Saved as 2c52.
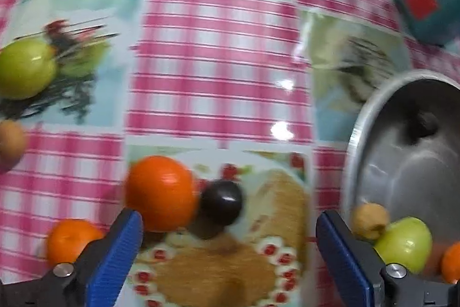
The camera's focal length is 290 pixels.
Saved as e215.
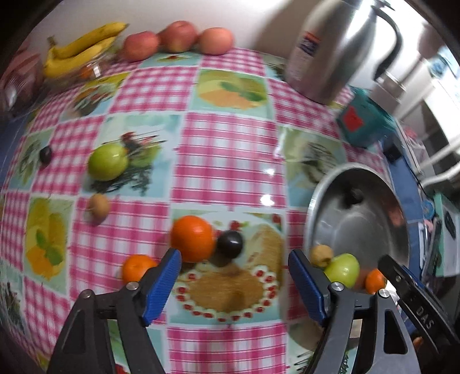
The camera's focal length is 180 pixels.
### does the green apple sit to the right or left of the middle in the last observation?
left

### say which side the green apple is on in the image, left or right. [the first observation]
left

